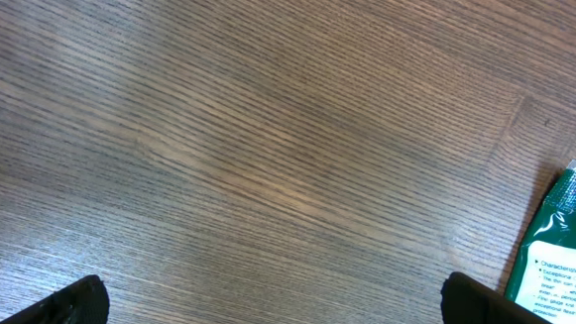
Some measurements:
> If you want to line up with the packet at pixel <548, 287>, is it a left or a right move?
right
> The packet at pixel <548, 287>: how far in front of the fingers, along the direction the hand points, in meters? Digits only.
0.066
